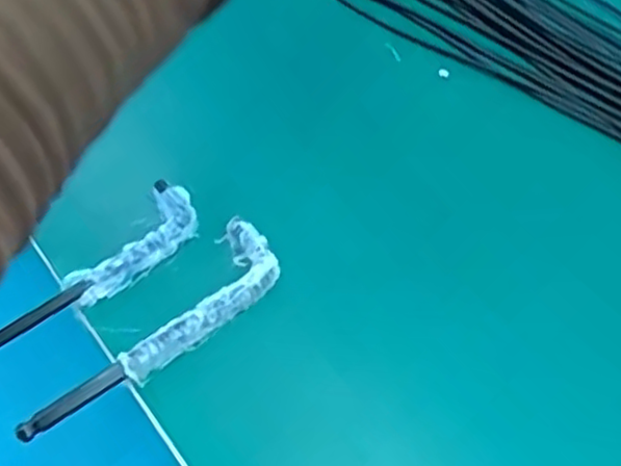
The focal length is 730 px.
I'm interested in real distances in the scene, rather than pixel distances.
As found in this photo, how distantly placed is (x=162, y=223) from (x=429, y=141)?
0.202 m

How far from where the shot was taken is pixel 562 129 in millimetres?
528

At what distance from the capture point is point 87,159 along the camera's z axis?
0.440 metres

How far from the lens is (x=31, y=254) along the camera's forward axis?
430 mm

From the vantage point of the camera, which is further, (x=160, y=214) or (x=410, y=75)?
(x=410, y=75)

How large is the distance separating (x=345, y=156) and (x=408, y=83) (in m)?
0.070

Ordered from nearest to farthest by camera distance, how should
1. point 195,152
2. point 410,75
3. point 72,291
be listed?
1. point 72,291
2. point 195,152
3. point 410,75

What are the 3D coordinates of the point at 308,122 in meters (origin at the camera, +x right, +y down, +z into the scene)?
(-0.002, -0.079, 0.520)

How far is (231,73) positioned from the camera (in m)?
0.491

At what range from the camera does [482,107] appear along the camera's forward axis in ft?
1.760

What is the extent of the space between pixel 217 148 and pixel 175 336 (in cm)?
14.2

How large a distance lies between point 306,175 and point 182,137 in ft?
0.310

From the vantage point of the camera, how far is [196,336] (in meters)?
0.421

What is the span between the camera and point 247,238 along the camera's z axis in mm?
453

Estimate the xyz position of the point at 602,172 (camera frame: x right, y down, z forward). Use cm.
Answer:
(20.3, -4.2, 51.7)

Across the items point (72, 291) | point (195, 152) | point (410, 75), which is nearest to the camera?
point (72, 291)

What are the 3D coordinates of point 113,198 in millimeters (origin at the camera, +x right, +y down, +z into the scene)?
(-125, -22, 462)

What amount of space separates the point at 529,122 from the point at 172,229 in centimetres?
26.8

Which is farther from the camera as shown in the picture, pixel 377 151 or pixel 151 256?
pixel 377 151

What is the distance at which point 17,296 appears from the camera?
43.1cm

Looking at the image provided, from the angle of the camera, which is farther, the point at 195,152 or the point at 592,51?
the point at 592,51

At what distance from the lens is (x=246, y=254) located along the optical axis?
450mm

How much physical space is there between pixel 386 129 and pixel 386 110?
14mm
